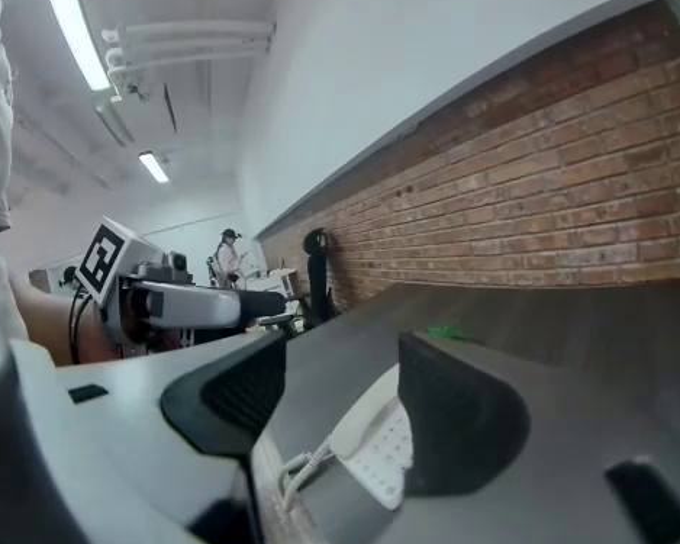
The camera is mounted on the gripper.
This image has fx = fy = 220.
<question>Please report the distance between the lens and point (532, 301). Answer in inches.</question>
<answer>It's 21.0 inches away.</answer>
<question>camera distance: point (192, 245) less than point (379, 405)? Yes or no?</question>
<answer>no</answer>
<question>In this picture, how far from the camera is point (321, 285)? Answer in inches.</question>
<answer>Roughly 60.3 inches from the viewpoint.</answer>
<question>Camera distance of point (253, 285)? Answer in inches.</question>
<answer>Roughly 84.7 inches.</answer>
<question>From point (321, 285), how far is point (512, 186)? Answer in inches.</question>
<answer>roughly 49.0 inches</answer>
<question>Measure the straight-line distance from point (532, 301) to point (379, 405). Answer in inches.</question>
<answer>I get 21.3 inches.</answer>
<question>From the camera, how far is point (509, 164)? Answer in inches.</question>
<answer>It's 20.1 inches away.</answer>
